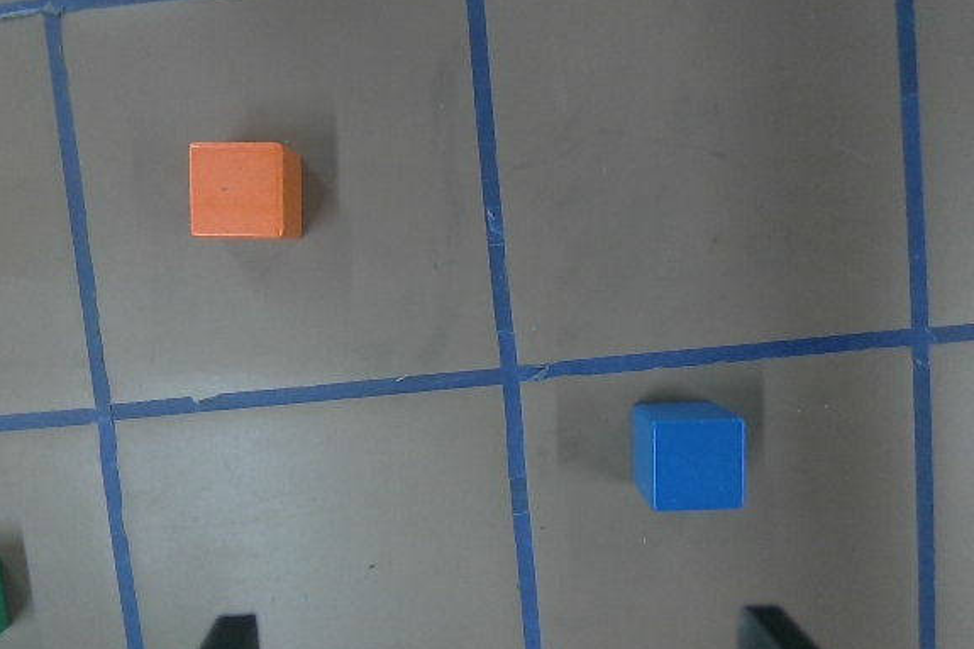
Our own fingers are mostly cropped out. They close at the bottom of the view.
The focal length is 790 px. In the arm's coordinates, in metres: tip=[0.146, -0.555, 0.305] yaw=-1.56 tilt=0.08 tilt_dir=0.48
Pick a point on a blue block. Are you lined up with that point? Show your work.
Blue block: at (686, 444)
Spot straight below the gripper: (476, 420)
Error right in the image ≈ 0.109 m
Error up in the image ≈ -0.008 m
Image right, in the arm's axes = (cos(yaw), sin(yaw)) = (cos(-1.56), sin(-1.56)) = (0.011, -1.000)
Image up, in the arm's axes = (-sin(yaw), cos(yaw)) = (1.000, 0.011)
Move = error right * image right + error up * image up = 0.109 * (0.011, -1.000) + (-0.008) * (1.000, 0.011) = (-0.007, -0.109) m
Goal = tip + move = (0.146, -0.555) + (-0.007, -0.109) = (0.139, -0.664) m
Distance to move = sqrt((-0.007)^2 + (-0.109)^2) = 0.109 m
Lined up (within 0.02 m)? 0.109 >= 0.02, so no
